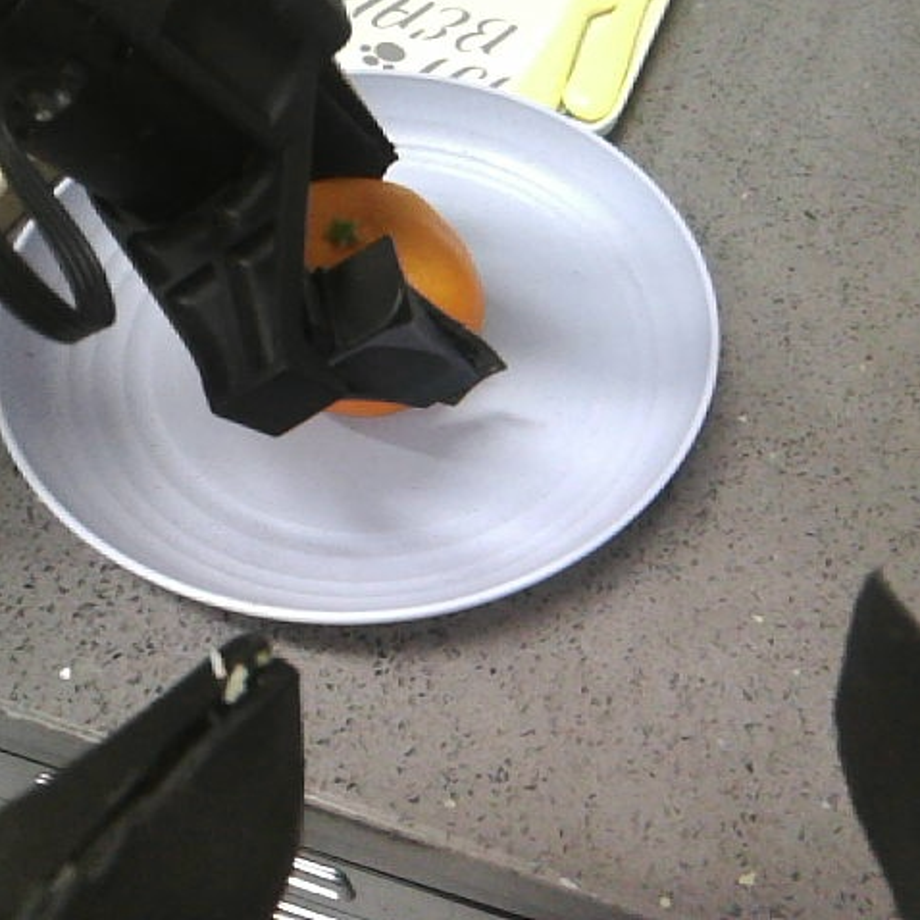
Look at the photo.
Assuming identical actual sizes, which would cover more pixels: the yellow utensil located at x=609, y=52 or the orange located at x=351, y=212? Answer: the orange
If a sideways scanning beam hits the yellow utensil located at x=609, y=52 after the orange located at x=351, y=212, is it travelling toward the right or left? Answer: right
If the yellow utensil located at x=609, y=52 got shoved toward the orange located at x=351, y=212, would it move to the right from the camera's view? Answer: no
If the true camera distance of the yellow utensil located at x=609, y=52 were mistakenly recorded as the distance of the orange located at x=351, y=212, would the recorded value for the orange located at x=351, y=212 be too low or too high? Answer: too high
